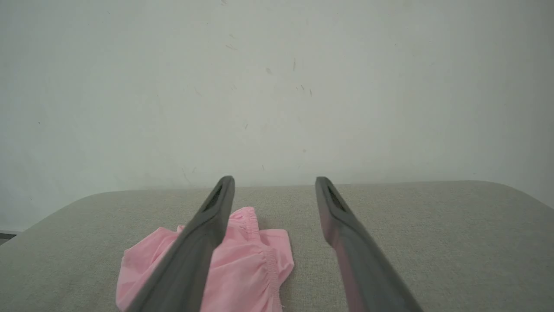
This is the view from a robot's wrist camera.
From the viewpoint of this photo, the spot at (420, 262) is 25 centimeters away.
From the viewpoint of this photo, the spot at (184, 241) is 7 centimeters away.
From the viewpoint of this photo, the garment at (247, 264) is 20 centimeters away.
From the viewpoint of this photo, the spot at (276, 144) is 60 centimeters away.
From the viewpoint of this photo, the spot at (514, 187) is 53 centimeters away.
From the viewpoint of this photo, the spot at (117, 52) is 56 centimeters away.
